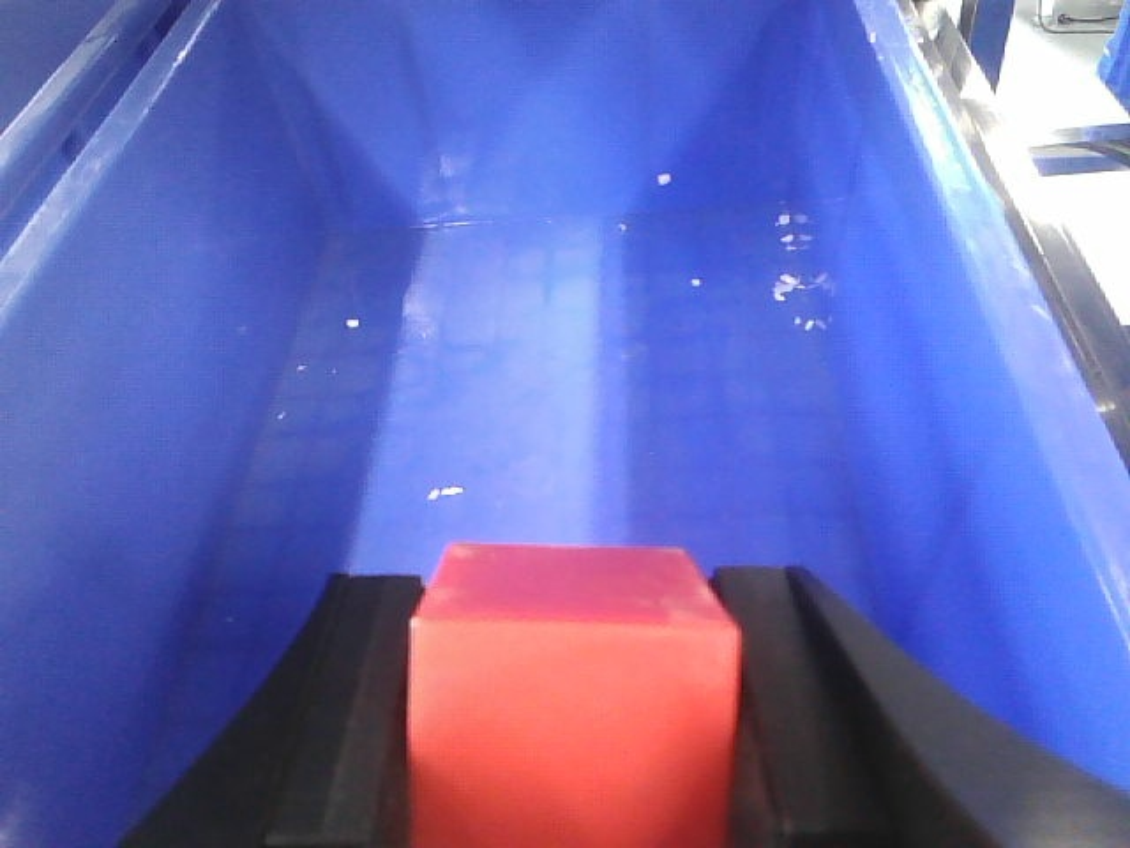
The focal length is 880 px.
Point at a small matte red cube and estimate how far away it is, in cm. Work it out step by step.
Position in the image: (574, 707)
Edges: (408, 696), (740, 696)
Size in the image = 740 - 408 = 332 px
Real size ≈ 3.4 cm
Depth = focal length * real size / size in the image = 880 * 3.4 / 332 = 9.0 cm
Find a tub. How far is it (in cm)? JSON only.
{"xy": [161, 355], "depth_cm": 39.1}
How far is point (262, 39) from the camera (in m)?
0.503
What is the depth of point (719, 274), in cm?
52.7
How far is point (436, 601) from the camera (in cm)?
9.6
